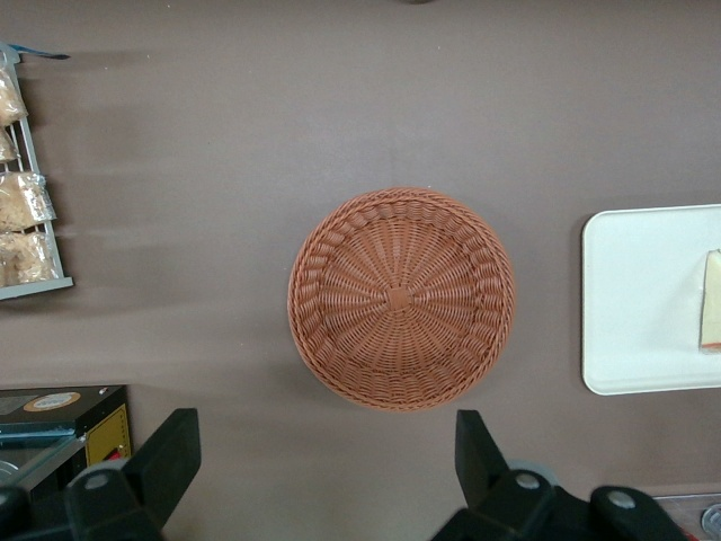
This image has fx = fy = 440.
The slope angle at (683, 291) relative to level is 0°.
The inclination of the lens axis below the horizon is 84°.
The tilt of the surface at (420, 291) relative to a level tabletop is 1°.
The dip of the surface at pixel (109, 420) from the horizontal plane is 86°.
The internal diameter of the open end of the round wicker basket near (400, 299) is 273 millimetres.
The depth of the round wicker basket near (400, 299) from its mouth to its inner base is 43 millimetres.
